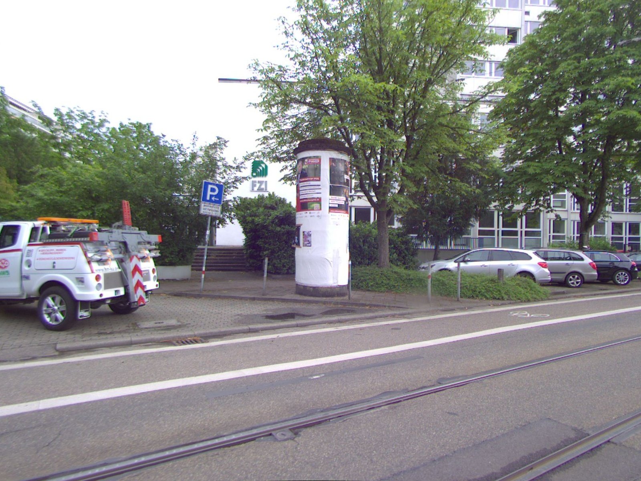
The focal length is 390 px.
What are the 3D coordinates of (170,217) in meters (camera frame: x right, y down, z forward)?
(-5.12, -0.75, 13.43)

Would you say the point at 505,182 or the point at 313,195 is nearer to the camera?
the point at 313,195

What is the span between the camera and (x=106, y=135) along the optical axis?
11884mm

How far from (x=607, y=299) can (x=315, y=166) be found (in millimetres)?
9047

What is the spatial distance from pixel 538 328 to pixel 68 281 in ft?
27.1

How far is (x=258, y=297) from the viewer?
10456mm

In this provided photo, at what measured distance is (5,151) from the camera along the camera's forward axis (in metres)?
25.6

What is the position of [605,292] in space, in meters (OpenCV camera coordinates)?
(9.72, 1.68, 13.50)

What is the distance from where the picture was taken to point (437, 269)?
43.1ft

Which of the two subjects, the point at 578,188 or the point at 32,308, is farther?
the point at 578,188

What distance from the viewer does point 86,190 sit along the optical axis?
12476 millimetres

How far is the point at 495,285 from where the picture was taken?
1196 cm

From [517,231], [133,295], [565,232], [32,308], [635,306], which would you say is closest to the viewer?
[133,295]

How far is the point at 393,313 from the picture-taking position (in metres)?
8.99

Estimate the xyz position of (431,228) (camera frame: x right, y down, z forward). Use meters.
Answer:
(5.55, -0.59, 19.78)

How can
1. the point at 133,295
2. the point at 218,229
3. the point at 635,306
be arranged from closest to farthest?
the point at 133,295 → the point at 635,306 → the point at 218,229

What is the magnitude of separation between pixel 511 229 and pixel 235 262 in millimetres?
25399

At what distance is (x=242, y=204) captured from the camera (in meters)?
15.4

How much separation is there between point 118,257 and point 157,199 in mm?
5579

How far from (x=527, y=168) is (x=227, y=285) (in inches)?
549

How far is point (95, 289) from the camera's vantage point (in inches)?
264

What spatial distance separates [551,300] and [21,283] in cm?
1263

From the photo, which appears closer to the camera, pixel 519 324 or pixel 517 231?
pixel 519 324
